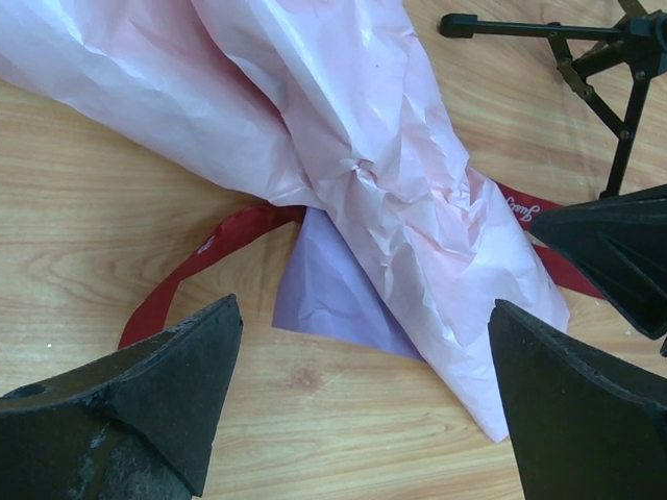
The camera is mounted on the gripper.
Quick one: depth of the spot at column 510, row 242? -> 225 millimeters
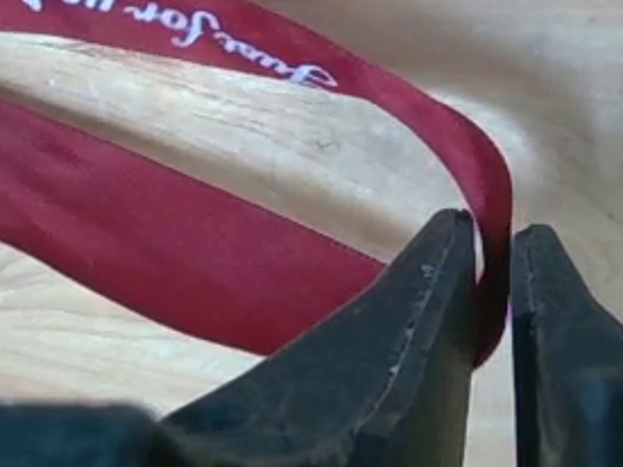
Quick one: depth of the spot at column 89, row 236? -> 195 millimeters
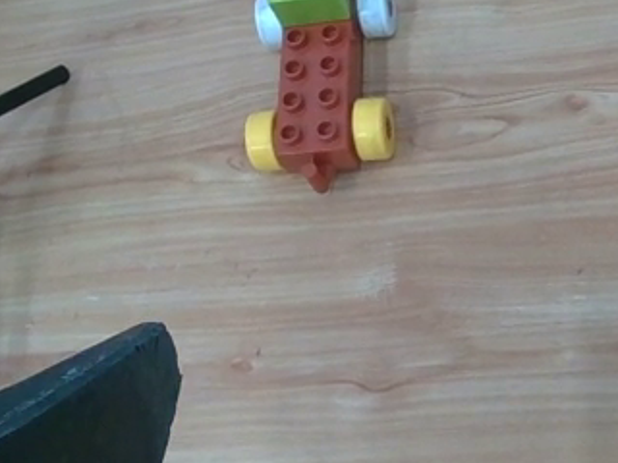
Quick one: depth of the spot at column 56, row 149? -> 434 millimeters
